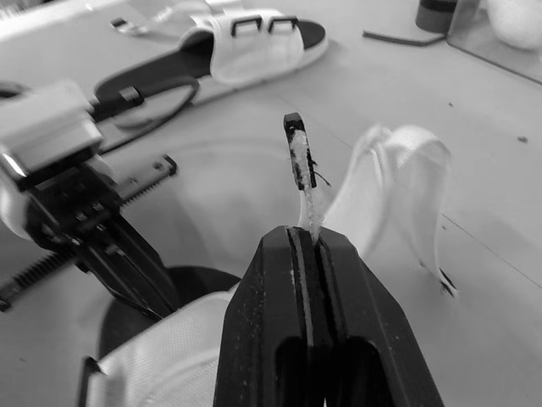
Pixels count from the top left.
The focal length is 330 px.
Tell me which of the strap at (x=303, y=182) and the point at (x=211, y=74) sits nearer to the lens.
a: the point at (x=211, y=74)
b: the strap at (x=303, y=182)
b
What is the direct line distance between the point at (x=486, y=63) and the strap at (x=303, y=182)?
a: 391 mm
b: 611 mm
a
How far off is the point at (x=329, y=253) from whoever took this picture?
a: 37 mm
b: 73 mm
b
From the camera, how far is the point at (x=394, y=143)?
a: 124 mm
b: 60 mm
a
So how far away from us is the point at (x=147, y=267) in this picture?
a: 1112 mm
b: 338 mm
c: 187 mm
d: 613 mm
c
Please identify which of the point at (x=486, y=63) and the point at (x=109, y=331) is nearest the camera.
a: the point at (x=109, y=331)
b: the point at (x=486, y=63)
a
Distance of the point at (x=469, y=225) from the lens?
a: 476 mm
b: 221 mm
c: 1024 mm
b
